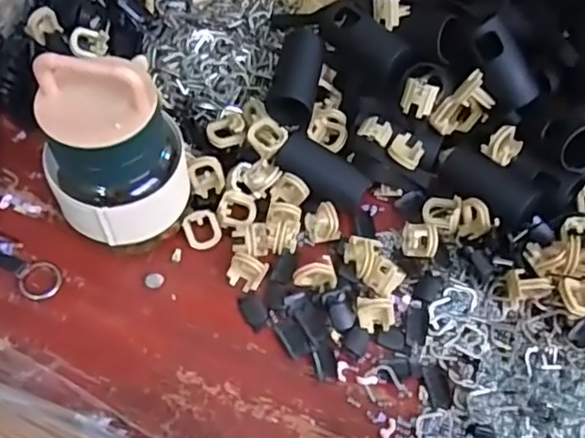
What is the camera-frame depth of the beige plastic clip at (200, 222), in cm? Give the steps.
Edges: (194, 211), (209, 249)
True span parallel to the image plane ≈ 2.6 cm
Apparent span = √((209 − 194)² + (249 − 211)²) = 41 px
Focal length ≈ 590 px
Depth = focal length × true span / apparent span = 590 × 2.6 / 41 = 37.4 cm
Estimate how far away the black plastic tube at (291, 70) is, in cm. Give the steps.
Edges: (311, 28), (281, 125)
True span parallel to the image plane ≈ 6.9 cm
Apparent span = √((311 − 281)² + (125 − 28)²) = 102 px
Depth = focal length × true span / apparent span = 590 × 6.9 / 102 = 39.9 cm
